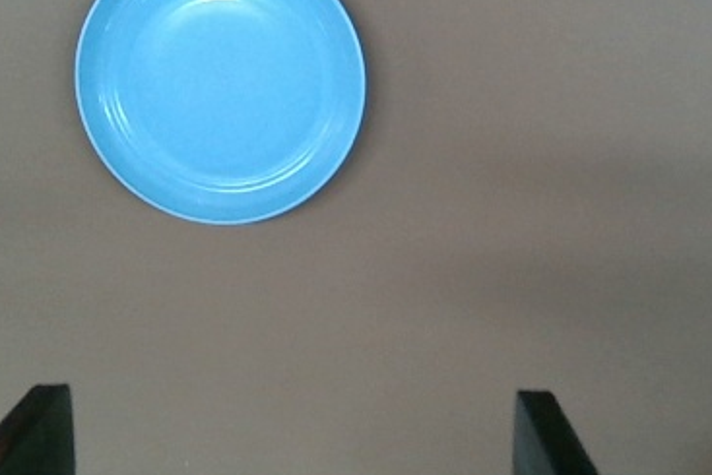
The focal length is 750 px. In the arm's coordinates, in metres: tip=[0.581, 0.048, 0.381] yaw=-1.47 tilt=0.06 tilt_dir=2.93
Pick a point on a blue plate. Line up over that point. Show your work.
Blue plate: pixel (222, 78)
Going straight down, the gripper lands at: (339, 126)
Offset right in the picture ≈ -0.083 m
Offset up in the picture ≈ 0.034 m
Picture right, in the arm's axes = (cos(yaw), sin(yaw)) = (cos(-1.47), sin(-1.47)) = (0.101, -0.995)
Picture up, in the arm's axes = (-sin(yaw), cos(yaw)) = (0.995, 0.101)
Move = offset right × picture right + offset up × picture up = -0.083 × (0.101, -0.995) + 0.034 × (0.995, 0.101) = (0.025, 0.086) m
New position = tip + move = (0.581, 0.048) + (0.025, 0.086) = (0.606, 0.134) m
Distance to move = √(0.025² + 0.086²) = 0.090 m
Lined up before the move (within 0.02 m)? 0.090 ≥ 0.02, so no
